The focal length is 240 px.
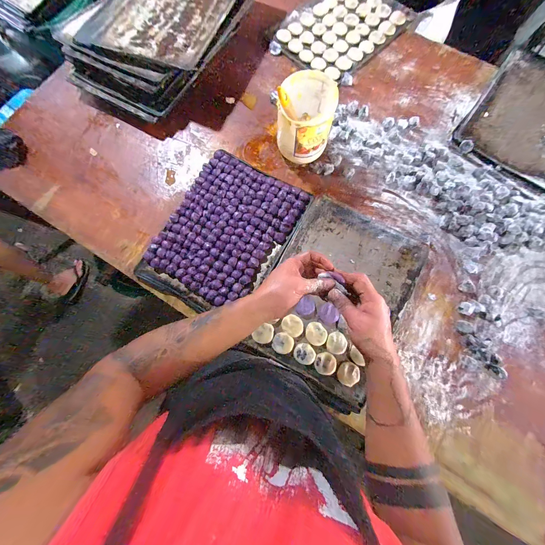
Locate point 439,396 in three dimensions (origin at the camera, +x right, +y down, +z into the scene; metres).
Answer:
(0.408, 0.303, 0.574)

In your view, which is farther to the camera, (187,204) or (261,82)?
(261,82)

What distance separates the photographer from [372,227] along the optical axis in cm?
64.7

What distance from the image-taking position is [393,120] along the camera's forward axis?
0.726 meters

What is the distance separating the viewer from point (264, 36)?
802mm

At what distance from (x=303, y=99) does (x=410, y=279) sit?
558mm

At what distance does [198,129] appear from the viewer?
0.756 meters

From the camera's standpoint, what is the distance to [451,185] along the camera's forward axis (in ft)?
2.216

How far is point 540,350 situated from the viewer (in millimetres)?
602

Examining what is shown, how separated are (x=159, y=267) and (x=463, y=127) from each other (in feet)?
3.267

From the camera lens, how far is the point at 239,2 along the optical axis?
73.9 cm

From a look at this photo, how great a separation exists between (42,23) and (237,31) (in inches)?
50.98

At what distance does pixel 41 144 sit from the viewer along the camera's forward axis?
2.516ft

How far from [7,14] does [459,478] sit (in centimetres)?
266.7

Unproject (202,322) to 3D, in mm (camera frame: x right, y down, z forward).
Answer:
(-109, 78, 369)

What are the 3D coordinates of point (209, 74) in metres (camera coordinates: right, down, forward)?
(-0.195, -0.610, 0.725)

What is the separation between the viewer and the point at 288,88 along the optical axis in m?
0.595

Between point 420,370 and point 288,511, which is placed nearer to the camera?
point 288,511

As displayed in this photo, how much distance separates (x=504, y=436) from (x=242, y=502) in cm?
86.6

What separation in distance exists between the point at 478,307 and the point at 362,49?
89.7 centimetres

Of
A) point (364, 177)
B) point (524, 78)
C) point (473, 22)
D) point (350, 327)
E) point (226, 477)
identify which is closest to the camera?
point (226, 477)

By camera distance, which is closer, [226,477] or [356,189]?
[226,477]

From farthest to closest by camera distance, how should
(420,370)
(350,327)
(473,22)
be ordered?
(473,22) → (420,370) → (350,327)
